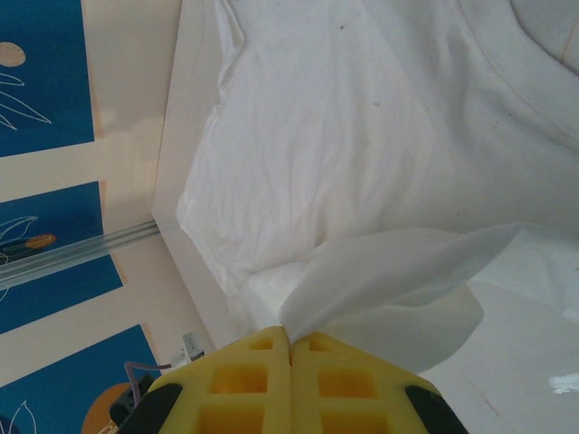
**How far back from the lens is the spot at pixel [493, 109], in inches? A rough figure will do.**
roughly 9 inches

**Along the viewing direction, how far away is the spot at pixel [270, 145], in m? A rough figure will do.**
roughly 0.42 metres

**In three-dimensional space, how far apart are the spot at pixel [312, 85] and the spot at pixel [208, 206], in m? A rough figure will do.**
roughly 0.35 metres

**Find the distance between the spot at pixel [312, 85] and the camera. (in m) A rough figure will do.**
roughly 0.34 metres

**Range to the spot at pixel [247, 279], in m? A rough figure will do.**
roughly 0.57 metres

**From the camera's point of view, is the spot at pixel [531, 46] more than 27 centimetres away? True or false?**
false

